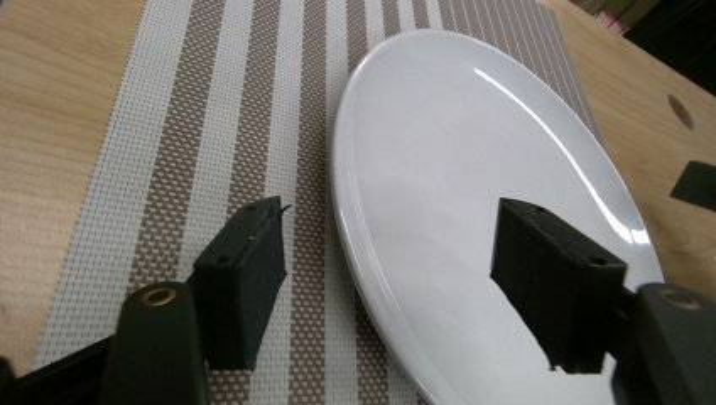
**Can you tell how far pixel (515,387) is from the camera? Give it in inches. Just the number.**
5.7

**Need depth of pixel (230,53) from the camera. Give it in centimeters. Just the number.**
14.0

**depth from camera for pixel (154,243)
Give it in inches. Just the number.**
4.0

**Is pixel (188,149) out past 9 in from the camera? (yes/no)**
No

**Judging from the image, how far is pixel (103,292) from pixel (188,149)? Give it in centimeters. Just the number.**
4.8

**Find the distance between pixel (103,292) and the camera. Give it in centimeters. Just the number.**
9.3

